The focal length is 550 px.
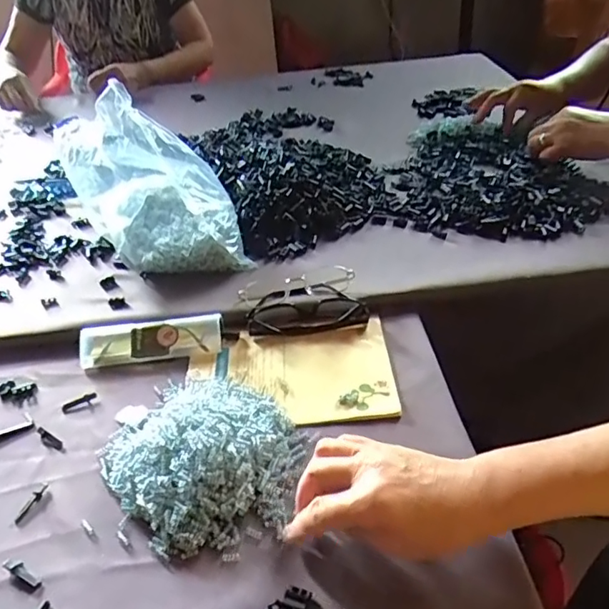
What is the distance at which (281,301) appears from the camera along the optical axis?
633 millimetres

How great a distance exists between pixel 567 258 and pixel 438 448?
0.986 ft

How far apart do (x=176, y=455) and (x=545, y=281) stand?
17.63 inches

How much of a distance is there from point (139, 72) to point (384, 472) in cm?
134.9

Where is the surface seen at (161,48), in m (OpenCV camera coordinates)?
(-0.423, -0.756, 1.618)

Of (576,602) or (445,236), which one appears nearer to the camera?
(576,602)

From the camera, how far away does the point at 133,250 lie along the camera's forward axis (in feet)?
2.214

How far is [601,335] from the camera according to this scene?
66.5 centimetres

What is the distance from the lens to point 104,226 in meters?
0.711

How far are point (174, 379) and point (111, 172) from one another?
14.36 inches

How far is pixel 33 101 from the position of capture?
1.294m

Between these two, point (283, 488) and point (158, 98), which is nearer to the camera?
point (283, 488)

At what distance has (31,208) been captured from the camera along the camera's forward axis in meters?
0.890

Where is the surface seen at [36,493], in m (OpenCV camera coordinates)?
(-0.235, 0.166, 0.480)

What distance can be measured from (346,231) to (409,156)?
25.5cm

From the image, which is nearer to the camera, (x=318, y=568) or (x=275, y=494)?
(x=318, y=568)

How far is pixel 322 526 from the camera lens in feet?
1.277

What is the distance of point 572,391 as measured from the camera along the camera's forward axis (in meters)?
0.705

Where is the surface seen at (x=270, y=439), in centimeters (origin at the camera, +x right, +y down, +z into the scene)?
(-3.0, 11.8, 48.0)

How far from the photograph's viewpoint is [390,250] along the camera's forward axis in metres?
0.695

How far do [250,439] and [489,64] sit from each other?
1.232m

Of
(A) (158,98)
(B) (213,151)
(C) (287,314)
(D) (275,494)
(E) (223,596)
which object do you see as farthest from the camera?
(A) (158,98)

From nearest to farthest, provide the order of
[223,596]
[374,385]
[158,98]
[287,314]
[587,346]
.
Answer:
[223,596] < [374,385] < [287,314] < [587,346] < [158,98]
